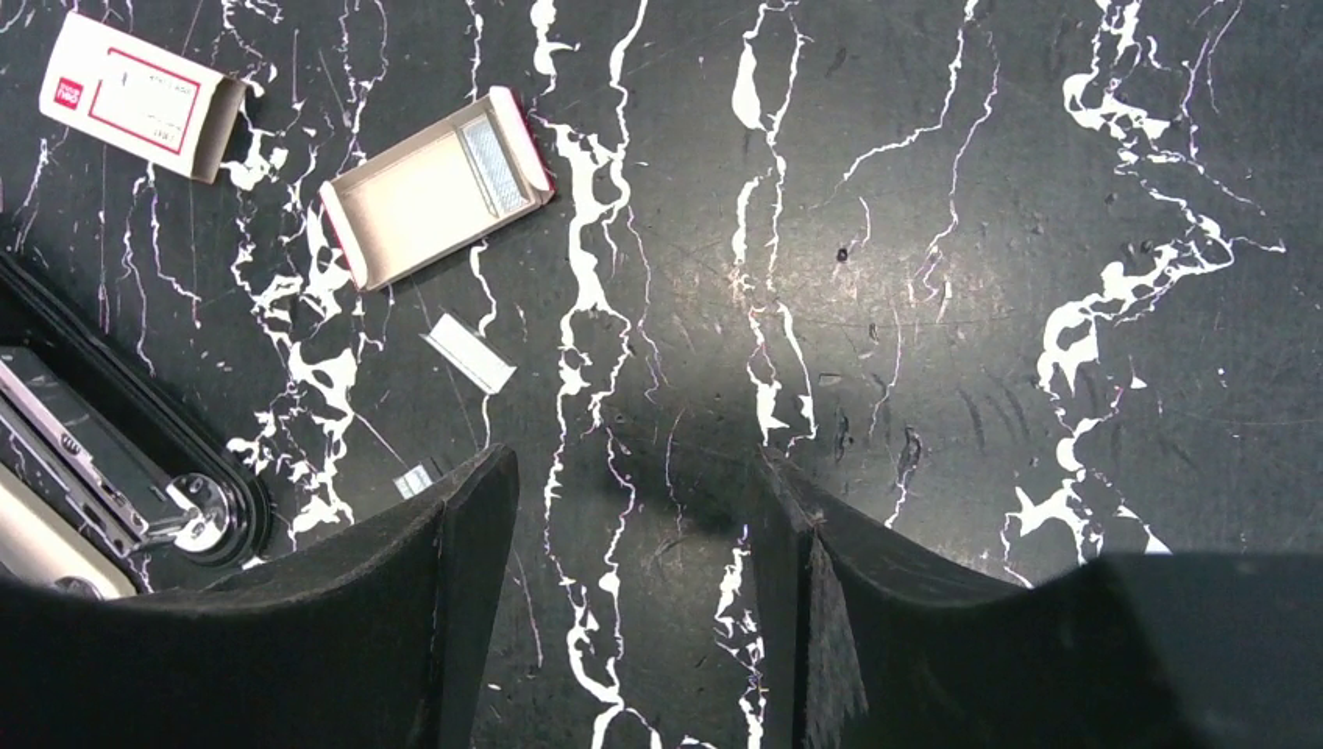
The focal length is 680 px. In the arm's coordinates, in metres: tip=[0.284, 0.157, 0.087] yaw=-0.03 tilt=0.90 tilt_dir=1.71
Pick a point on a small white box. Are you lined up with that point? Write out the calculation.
Small white box: at (125, 92)
Spot straight below the gripper: (682, 436)
Error right in the picture: about -0.200 m
Error up in the picture: about 0.123 m
Picture right, in the arm's axes = (cos(yaw), sin(yaw)) = (cos(-0.03), sin(-0.03)) = (1.000, -0.030)
Picture up, in the arm's axes = (-sin(yaw), cos(yaw)) = (0.030, 1.000)
Move = error right * picture right + error up * picture up = -0.200 * (1.000, -0.030) + 0.123 * (0.030, 1.000) = (-0.196, 0.129) m
New position = tip + move = (0.284, 0.157) + (-0.196, 0.129) = (0.088, 0.286) m
Length of the move = sqrt((-0.196)^2 + 0.129^2) = 0.235 m
Lined up (within 0.02 m)? 0.235 >= 0.02, so no
